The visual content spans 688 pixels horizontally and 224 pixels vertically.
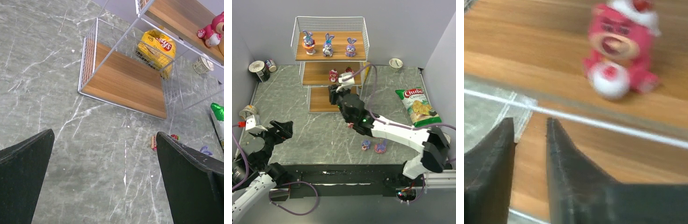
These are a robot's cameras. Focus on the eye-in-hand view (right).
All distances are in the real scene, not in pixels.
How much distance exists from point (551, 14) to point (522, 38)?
3.7 centimetres

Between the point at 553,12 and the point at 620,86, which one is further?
the point at 553,12

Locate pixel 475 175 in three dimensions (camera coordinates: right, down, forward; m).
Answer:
(-0.025, 0.015, 0.084)

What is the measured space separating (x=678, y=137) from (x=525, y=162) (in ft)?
0.96

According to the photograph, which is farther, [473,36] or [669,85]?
[473,36]

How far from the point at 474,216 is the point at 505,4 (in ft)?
0.89

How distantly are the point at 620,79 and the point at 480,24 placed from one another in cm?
14.6

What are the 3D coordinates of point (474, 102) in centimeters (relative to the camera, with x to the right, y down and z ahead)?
(-16.7, -1.5, 56.0)

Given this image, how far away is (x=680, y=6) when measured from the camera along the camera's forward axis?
28.4cm

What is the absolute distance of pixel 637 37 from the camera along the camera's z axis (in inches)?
7.85

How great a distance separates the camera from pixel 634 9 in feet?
0.63

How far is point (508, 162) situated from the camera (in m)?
0.12

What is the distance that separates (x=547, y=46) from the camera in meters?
0.27

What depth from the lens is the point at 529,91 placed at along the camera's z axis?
0.800 feet

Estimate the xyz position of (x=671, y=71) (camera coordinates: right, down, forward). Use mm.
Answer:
(65, -28, 242)

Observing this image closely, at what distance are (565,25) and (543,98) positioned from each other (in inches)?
2.93

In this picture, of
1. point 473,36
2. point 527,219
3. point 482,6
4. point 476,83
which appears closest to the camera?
point 476,83

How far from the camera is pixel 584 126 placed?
1.658ft

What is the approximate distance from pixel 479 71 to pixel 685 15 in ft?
0.55

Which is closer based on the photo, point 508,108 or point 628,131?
point 628,131

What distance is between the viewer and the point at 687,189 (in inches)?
1.41

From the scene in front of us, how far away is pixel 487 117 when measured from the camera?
54.1 centimetres

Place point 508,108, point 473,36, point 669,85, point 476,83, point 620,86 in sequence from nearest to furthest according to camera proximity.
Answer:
point 620,86, point 669,85, point 476,83, point 473,36, point 508,108
